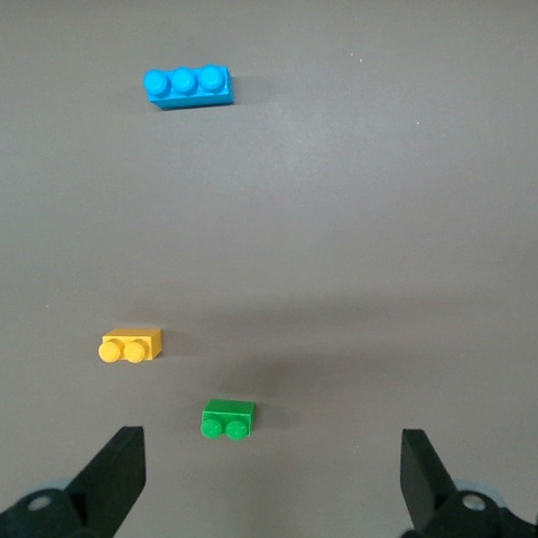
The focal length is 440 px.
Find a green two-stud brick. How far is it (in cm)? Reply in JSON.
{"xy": [230, 419], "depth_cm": 55.4}
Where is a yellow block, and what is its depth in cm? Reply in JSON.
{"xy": [131, 346], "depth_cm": 53.6}
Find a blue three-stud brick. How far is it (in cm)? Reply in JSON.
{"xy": [188, 85], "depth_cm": 48.9}
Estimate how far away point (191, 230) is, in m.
0.562
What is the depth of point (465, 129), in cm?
53.9
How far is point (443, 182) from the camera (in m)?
0.549
